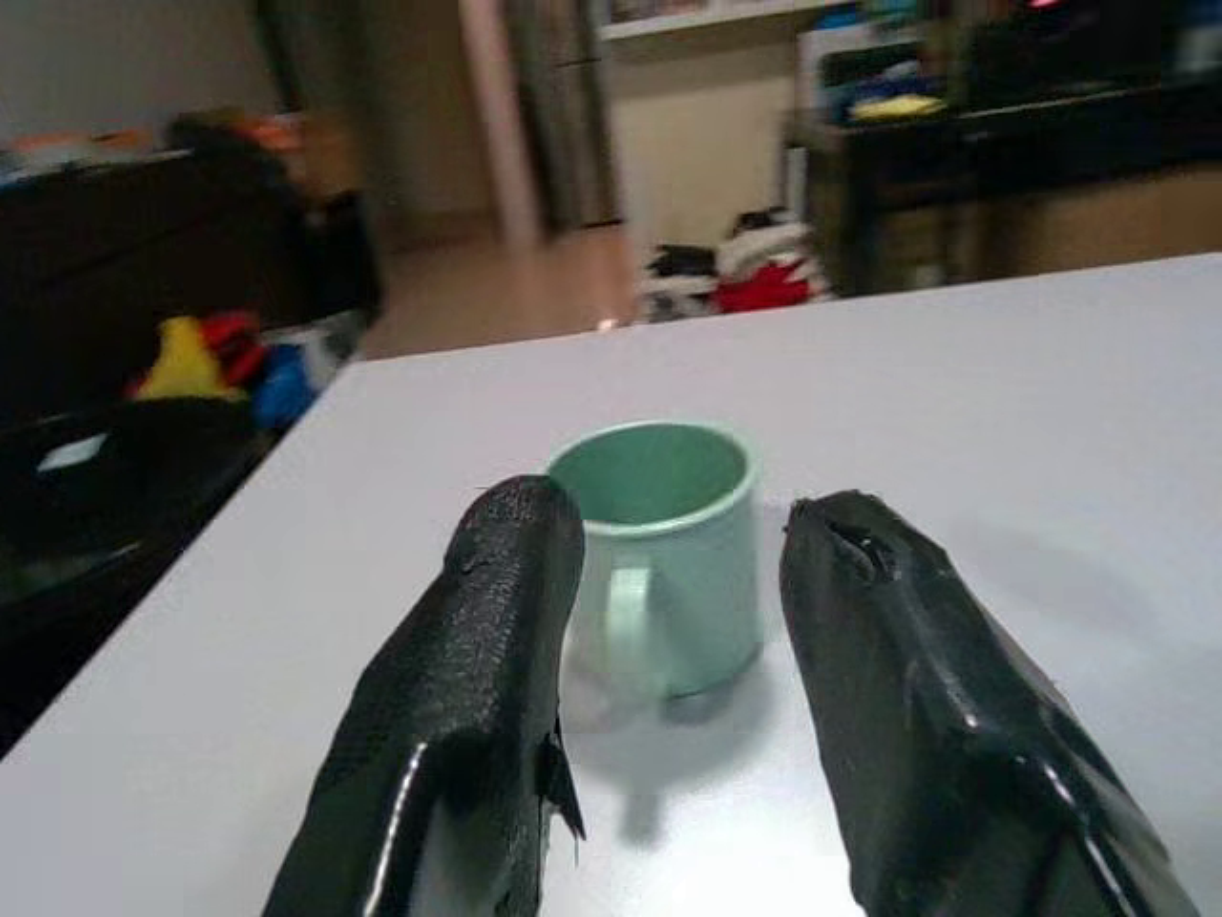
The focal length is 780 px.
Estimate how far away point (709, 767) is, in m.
0.27
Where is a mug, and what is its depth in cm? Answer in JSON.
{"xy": [659, 551], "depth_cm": 27.4}
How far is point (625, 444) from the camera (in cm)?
33.7
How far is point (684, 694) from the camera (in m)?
0.30
